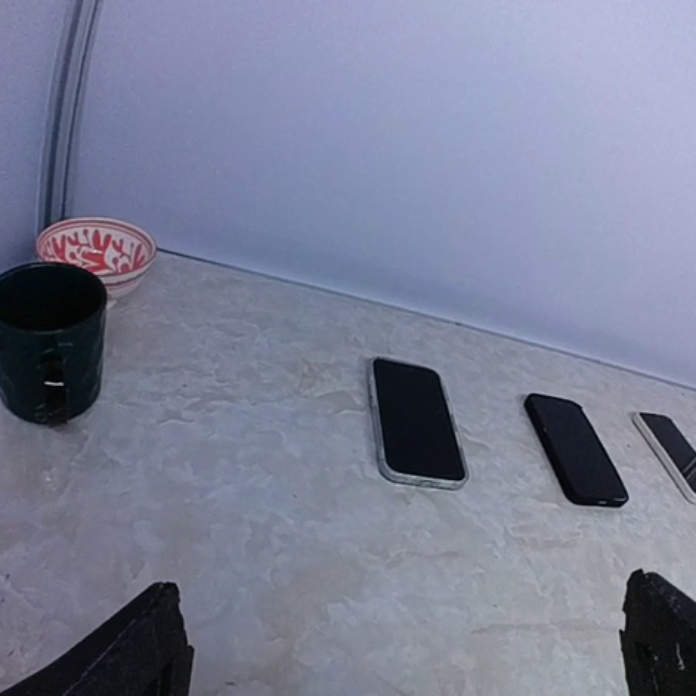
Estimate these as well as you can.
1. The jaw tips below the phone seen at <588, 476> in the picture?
yes
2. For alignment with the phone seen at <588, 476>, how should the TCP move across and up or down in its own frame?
18.4 cm to the right, then 22.4 cm down
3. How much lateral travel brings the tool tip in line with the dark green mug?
25.6 cm to the left
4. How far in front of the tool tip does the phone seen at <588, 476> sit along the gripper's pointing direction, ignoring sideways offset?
30.9 cm
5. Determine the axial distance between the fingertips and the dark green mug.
24.2 cm
